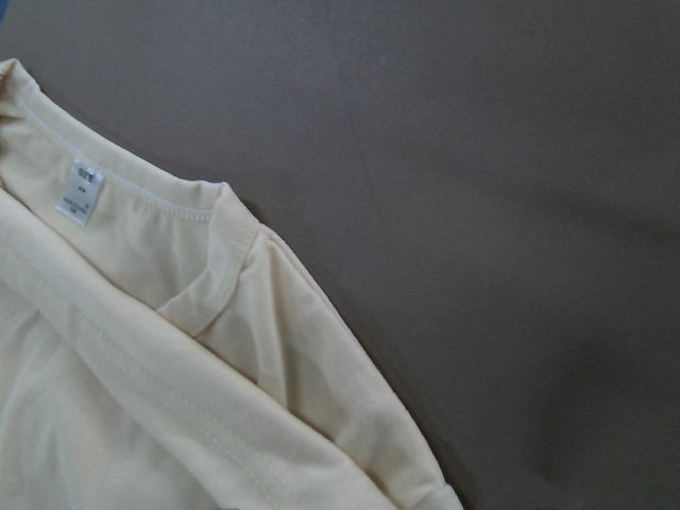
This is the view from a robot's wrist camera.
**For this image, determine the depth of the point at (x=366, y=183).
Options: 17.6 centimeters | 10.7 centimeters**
17.6 centimeters

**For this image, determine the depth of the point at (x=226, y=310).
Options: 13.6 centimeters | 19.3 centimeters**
19.3 centimeters

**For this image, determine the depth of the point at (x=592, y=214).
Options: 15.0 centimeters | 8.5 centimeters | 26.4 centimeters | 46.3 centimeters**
15.0 centimeters

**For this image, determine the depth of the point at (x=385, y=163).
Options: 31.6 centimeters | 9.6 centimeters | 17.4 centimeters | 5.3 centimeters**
17.4 centimeters

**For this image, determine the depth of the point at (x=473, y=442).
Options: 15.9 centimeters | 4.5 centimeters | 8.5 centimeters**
15.9 centimeters

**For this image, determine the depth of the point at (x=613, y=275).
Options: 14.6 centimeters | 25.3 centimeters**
14.6 centimeters

